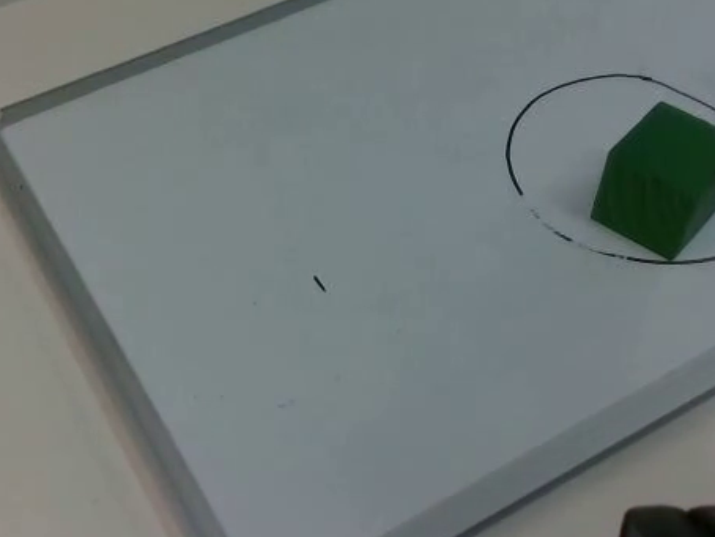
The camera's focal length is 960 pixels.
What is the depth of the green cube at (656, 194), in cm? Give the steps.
Physical size ≈ 6.9 cm
Edge pixels: (633, 242), (695, 116)
Apparent size = √((695 − 633)² + (242 − 116)²) = 140 px
Depth = focal length × physical size / apparent size = 960 × 6.9 / 140 = 47.3 cm
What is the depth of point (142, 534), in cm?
42.2
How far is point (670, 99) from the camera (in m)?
0.580
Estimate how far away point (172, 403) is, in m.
0.462
